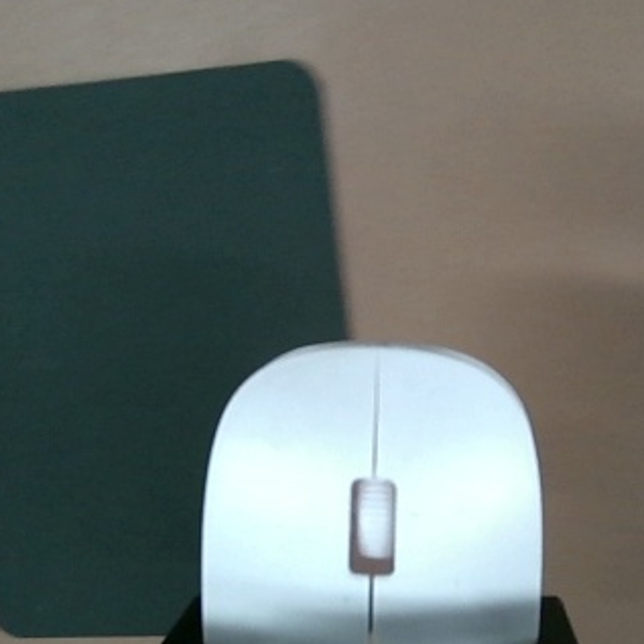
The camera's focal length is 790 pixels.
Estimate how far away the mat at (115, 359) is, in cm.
29.3
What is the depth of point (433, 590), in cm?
12.8
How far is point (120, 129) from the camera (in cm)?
25.3
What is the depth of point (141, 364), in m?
0.28
